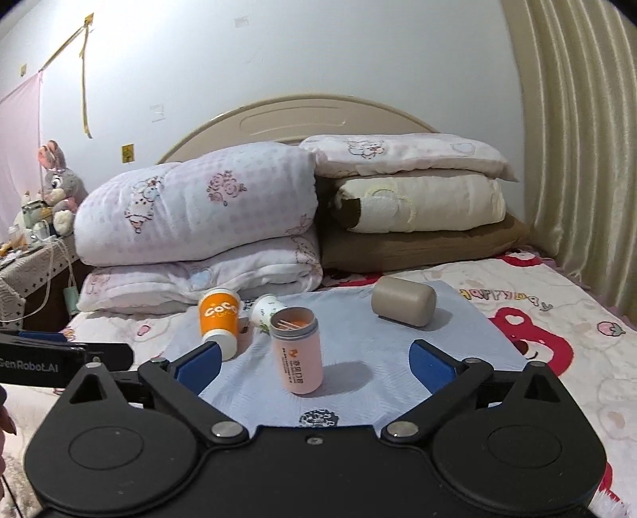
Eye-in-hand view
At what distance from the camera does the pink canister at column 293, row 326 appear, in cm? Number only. 36.4
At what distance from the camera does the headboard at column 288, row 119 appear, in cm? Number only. 98.8
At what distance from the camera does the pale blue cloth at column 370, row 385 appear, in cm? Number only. 38.6
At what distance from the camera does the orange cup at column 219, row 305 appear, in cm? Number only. 50.9
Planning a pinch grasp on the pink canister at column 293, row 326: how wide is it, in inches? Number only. 2.3
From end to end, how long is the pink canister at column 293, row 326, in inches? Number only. 4.6
